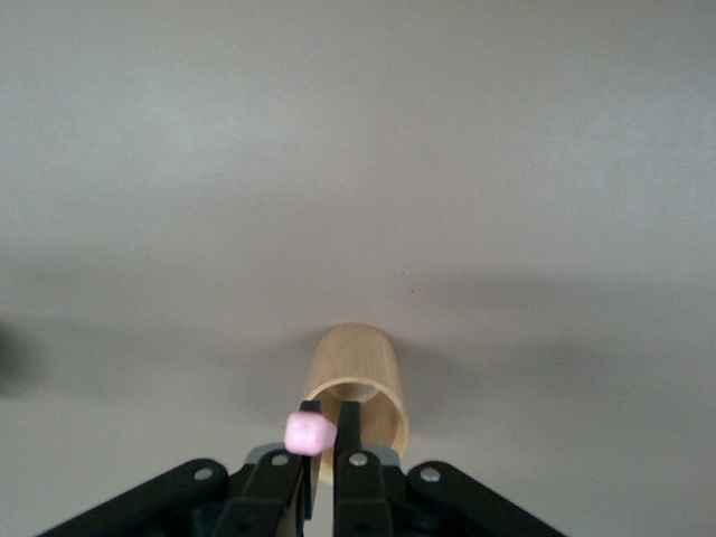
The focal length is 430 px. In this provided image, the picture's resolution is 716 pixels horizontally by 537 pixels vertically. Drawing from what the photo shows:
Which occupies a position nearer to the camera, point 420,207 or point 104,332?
point 420,207

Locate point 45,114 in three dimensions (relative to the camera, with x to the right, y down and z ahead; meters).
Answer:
(-0.280, -0.138, 0.381)

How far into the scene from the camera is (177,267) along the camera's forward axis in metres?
0.40

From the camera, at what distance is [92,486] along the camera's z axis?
1.477 feet

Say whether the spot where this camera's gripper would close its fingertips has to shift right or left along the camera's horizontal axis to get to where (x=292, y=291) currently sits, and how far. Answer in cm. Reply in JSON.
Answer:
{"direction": "left", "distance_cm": 5.3}

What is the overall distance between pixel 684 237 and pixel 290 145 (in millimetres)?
361

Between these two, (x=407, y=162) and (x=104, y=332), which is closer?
(x=407, y=162)

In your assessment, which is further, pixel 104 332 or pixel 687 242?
pixel 104 332

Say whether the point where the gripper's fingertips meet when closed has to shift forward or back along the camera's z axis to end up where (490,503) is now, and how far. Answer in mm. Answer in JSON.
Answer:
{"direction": "back", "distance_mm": 65}

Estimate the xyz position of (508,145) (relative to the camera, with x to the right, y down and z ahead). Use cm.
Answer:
(12.8, -10.8, 37.4)

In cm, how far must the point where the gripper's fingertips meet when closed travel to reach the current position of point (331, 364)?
10.8

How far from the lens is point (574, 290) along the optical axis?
0.40m

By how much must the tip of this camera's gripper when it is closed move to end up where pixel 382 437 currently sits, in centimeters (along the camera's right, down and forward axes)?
(2.4, 4.5, 10.6)

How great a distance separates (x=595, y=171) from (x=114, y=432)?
525 mm

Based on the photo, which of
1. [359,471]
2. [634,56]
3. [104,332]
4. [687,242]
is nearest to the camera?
[359,471]

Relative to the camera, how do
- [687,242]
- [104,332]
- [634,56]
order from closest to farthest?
[634,56], [687,242], [104,332]

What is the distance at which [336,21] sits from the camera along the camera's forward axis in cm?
36.0

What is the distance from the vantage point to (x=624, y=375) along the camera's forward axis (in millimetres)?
410

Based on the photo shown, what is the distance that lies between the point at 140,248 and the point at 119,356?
111mm

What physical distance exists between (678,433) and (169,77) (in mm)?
580

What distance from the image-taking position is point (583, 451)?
426 millimetres

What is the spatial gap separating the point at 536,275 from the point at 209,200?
12.00 inches

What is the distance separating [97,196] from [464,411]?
0.40 m

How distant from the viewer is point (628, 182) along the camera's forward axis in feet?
1.24

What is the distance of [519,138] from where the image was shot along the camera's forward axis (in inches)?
14.67

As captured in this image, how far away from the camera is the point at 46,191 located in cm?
39.4

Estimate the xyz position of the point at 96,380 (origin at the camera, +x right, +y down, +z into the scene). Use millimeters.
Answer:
(-263, 110, 427)
